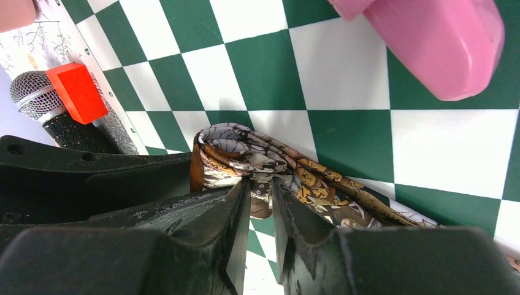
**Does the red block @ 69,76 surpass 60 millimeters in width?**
no

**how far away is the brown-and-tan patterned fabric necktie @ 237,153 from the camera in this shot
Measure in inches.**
It's roughly 5.5 inches from the lens.

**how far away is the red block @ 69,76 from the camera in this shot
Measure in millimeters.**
It's 230 millimeters away.

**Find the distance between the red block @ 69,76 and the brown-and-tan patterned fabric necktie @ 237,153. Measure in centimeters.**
About 19.2 centimeters.

